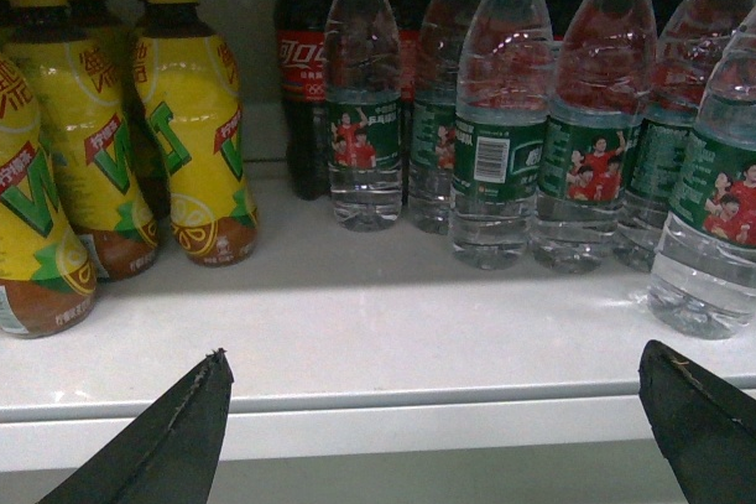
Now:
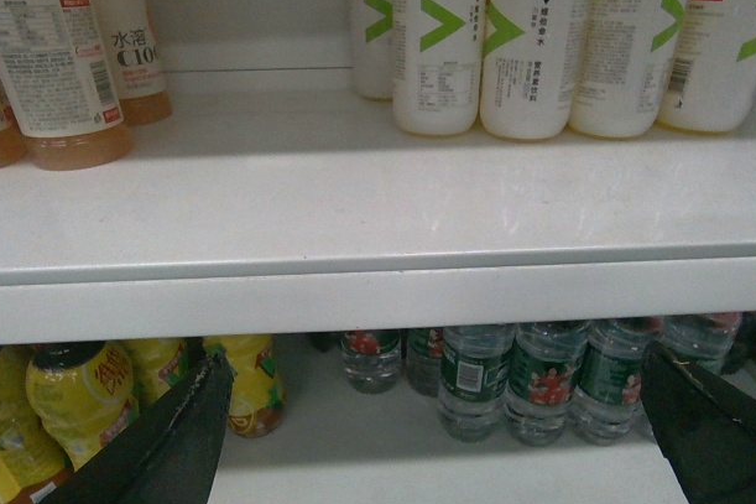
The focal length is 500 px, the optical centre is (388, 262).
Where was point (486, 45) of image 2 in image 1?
out of view
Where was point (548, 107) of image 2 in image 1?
out of view
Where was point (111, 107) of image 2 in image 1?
out of view
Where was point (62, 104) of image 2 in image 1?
out of view
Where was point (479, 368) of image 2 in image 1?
[504, 143]
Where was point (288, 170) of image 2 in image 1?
out of view
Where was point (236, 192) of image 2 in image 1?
out of view
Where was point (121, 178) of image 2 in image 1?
out of view
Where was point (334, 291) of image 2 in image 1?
out of view
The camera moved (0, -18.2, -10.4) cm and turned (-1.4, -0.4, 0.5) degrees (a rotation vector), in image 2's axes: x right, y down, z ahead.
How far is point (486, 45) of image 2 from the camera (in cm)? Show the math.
Match in image 1: out of view, so can't triangulate
Depth by eye ≈ 34.0 cm
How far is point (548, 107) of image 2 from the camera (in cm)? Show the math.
Match in image 1: out of view, so can't triangulate
Depth by eye ≈ 34.0 cm
